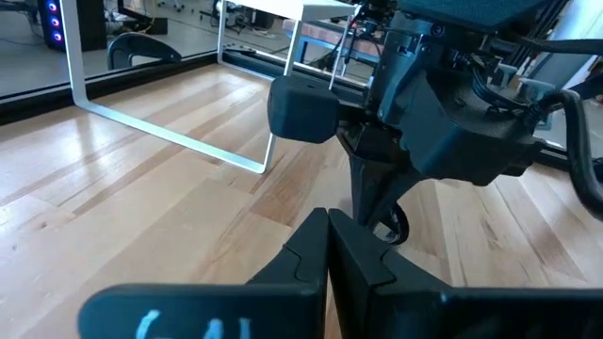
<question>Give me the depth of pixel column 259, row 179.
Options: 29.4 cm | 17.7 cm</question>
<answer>29.4 cm</answer>
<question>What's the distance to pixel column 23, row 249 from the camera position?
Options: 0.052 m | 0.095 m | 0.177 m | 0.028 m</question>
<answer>0.177 m</answer>
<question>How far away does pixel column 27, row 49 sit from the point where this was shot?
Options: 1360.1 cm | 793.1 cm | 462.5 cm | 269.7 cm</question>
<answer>269.7 cm</answer>
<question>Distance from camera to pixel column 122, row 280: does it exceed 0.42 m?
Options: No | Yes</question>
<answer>No</answer>
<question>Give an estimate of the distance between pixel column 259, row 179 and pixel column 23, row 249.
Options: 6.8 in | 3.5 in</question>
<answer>6.8 in</answer>
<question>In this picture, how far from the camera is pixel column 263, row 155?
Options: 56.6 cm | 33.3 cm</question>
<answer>33.3 cm</answer>
